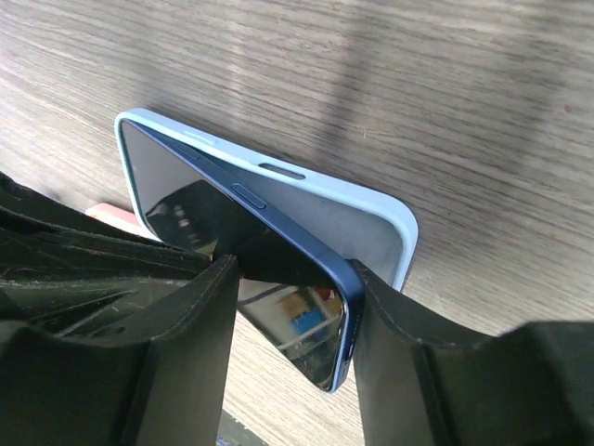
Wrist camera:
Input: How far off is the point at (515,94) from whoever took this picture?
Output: 8.7cm
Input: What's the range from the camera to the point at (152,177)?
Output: 16.5cm
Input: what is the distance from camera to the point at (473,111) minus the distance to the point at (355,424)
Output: -11.2cm
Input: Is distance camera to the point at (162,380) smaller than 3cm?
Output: No
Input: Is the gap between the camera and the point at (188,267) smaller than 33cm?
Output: Yes
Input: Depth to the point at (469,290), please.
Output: 12.2cm
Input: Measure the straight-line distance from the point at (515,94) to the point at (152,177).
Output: 14.3cm
